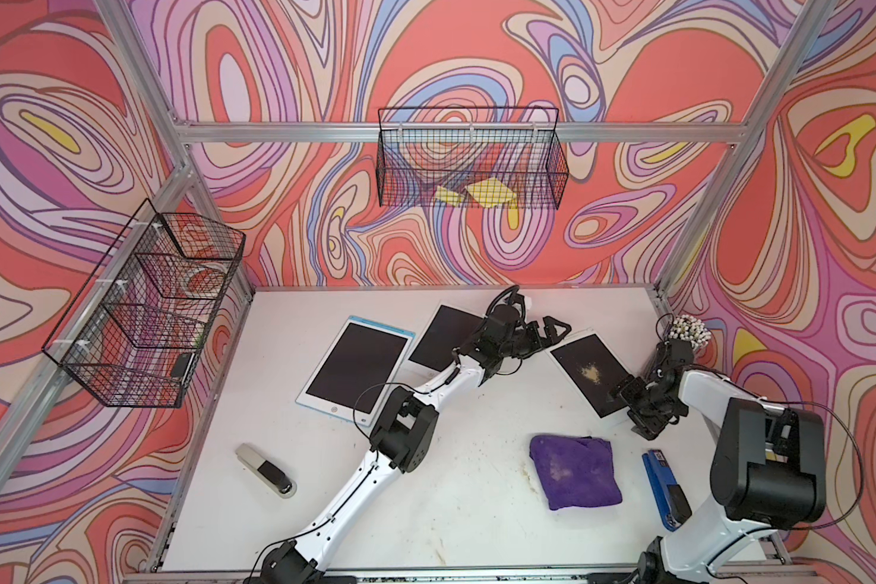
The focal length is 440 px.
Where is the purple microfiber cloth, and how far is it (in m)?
(574, 471), 0.849 m
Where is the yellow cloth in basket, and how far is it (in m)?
(489, 192), 0.926 m
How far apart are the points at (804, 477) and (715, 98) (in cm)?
77.5
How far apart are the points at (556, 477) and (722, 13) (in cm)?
90.1
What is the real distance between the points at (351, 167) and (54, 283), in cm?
59.4
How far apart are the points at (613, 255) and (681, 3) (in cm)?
57.1
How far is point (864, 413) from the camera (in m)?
0.682
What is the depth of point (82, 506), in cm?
69.0
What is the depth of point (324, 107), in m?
0.899
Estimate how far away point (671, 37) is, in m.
0.803
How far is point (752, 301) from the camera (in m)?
0.918
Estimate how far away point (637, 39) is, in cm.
81.1
